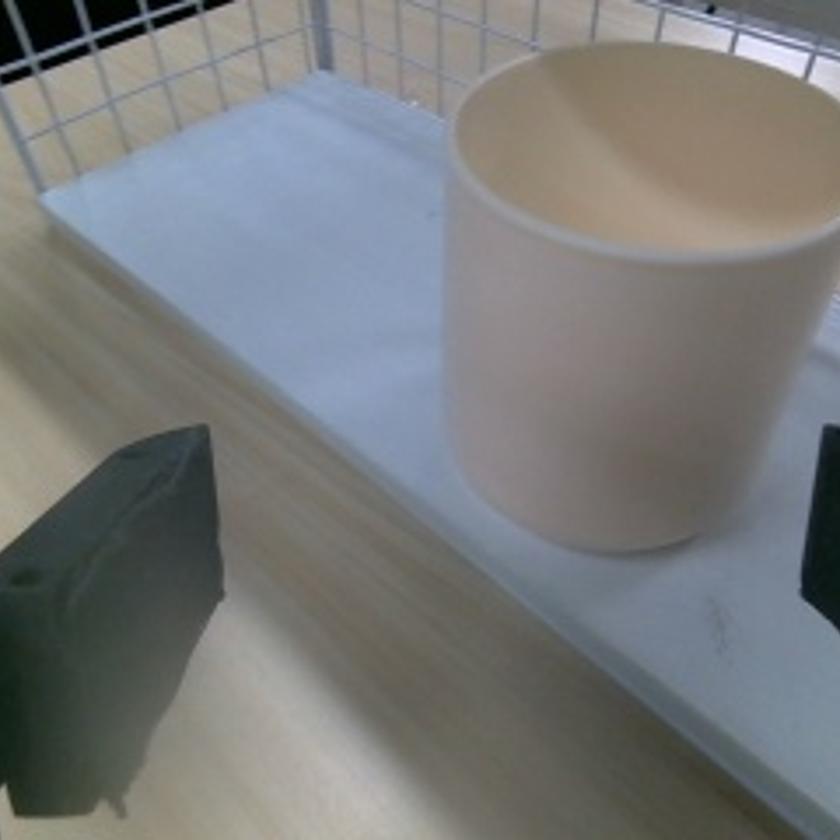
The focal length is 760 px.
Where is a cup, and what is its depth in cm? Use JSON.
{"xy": [663, 183], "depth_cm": 18.9}
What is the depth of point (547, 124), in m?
0.18
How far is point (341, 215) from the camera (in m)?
0.29
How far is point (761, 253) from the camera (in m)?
0.12
